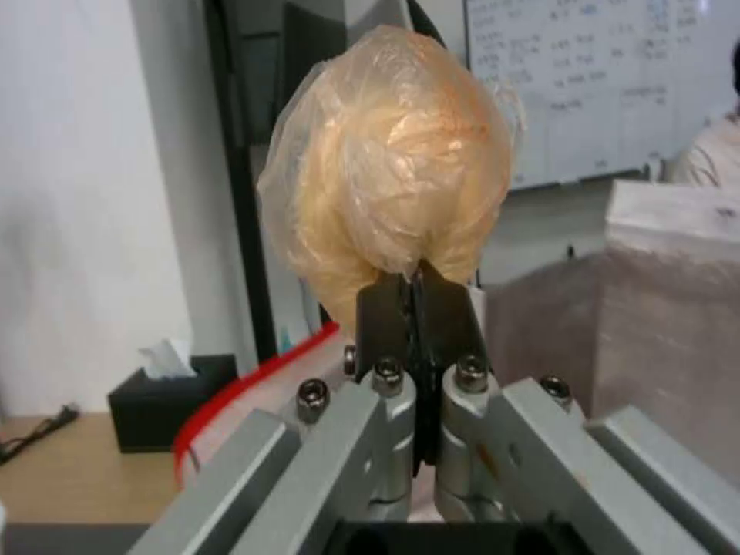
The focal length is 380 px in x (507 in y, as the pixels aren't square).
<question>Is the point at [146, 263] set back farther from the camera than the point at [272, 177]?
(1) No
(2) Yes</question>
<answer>2</answer>
